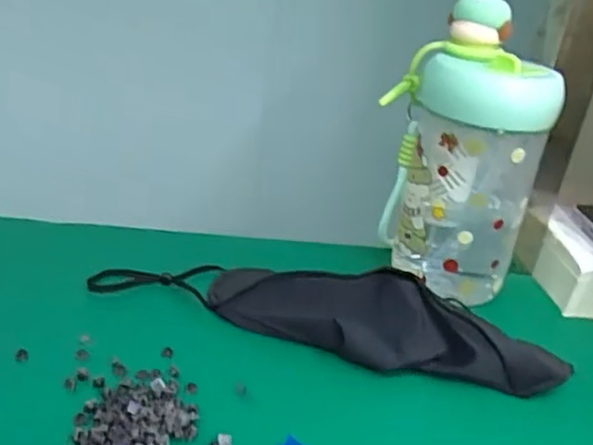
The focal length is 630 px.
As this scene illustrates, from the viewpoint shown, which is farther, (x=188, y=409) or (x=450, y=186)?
(x=450, y=186)

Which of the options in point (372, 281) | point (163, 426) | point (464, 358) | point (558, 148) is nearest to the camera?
point (163, 426)

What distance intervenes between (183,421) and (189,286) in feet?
0.400

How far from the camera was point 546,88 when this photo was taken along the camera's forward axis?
37.0cm

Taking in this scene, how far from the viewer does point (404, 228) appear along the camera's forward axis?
44.4 cm

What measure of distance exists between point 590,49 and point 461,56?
0.261 feet

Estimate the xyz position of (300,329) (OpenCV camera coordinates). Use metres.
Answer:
(0.003, 0.064, 0.375)

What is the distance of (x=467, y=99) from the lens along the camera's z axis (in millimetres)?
380

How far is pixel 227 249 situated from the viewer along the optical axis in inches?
18.03

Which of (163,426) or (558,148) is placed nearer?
(163,426)

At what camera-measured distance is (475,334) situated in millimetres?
360

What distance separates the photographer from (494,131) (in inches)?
14.82

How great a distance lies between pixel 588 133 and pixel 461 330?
29.9cm

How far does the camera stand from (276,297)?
389 mm

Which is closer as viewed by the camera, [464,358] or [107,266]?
[464,358]

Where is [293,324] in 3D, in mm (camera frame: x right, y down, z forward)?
(-2, 62, 376)

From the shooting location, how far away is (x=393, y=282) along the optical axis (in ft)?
1.289

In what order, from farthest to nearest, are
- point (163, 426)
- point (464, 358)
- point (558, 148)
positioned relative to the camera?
point (558, 148), point (464, 358), point (163, 426)

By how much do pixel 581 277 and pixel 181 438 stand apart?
29.4cm

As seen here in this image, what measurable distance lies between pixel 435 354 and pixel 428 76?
177mm

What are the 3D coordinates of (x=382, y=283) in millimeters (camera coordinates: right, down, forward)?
(54, 38, 393)

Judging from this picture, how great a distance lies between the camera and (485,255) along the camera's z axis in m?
0.449

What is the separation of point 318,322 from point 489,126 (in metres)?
0.156
